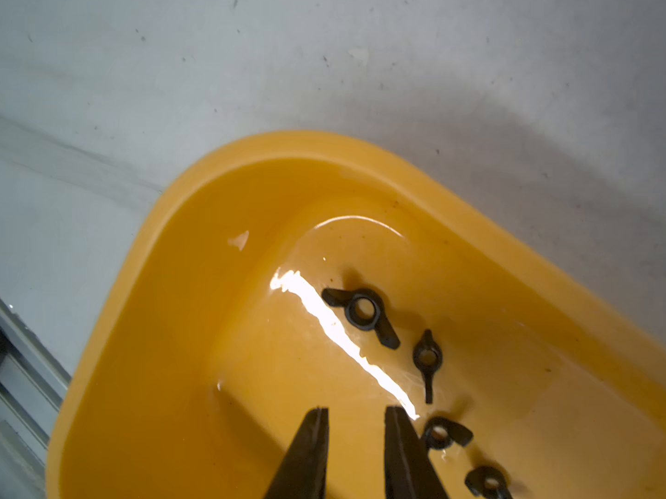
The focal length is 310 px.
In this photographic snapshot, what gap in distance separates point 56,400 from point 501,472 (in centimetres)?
24.6

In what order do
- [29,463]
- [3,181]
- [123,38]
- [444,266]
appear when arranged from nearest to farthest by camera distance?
[444,266], [123,38], [3,181], [29,463]

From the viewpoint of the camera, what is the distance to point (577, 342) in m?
0.106

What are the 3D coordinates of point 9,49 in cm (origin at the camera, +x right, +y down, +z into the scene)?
(-16.2, -9.4, 17.0)

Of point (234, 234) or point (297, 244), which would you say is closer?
point (234, 234)

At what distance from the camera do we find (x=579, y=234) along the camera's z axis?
106 mm

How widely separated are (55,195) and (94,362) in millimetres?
127

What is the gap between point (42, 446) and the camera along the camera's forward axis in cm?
20.8

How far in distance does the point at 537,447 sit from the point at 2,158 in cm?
29.2

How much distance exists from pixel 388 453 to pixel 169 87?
16.2 centimetres

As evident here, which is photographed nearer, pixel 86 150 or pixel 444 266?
pixel 444 266

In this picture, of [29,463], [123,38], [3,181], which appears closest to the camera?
[123,38]

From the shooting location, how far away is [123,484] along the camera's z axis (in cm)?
11.9

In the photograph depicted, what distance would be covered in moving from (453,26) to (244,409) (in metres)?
0.178

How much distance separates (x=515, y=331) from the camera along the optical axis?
115mm

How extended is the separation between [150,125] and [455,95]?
136 mm

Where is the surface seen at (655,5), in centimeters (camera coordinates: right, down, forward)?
(10.5, -7.4, 9.2)

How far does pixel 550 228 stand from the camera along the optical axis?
0.356ft

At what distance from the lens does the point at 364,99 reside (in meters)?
0.122

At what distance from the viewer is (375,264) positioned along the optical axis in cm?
12.8

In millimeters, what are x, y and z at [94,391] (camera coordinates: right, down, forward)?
(-69, 39, 98)

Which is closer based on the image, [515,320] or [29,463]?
[515,320]

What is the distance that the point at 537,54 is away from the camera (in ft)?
0.338
